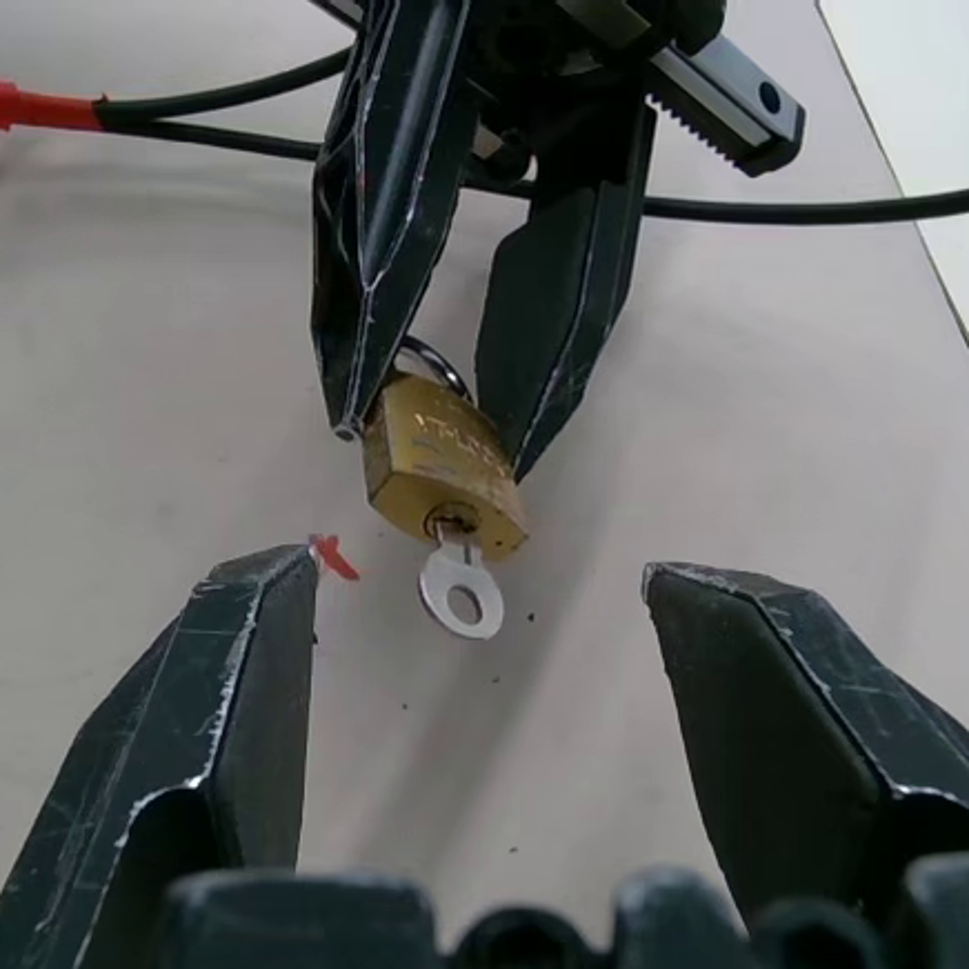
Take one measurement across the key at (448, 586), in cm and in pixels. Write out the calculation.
Physical size ≈ 1.1 cm
Edges: (423, 598), (486, 570)
Apparent size = sqrt((486 - 423)^2 + (598 - 570)^2) = 69 px
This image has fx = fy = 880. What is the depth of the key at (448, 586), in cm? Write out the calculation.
Distance from the camera = focal length * physical size / apparent size = 880 * 1.1 / 69 = 14.0 cm
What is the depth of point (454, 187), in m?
0.133
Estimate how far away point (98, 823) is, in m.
0.060
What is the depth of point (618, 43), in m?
0.145
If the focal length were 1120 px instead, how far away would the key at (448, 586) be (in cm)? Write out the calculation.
Distance from the camera = focal length * physical size / apparent size = 1120 * 1.1 / 69 = 17.9 cm
